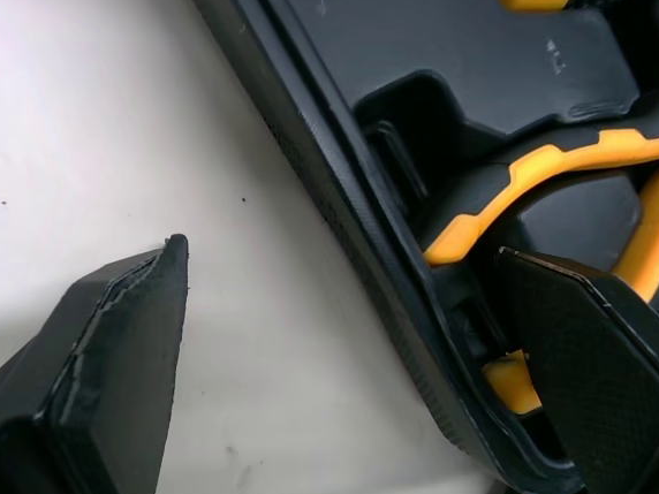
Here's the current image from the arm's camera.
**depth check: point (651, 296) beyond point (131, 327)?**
Yes

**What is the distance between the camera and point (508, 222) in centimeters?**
It's roughly 10.0 cm from the lens.

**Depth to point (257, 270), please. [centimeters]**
Roughly 10.0 cm from the viewpoint.

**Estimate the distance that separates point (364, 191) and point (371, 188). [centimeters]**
Around 0.2 cm, point to point.

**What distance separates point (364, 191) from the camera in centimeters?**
That's 8.3 cm.

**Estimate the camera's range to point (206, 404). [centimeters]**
Around 9.6 cm.

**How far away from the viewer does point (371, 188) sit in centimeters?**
8.1 cm or so.

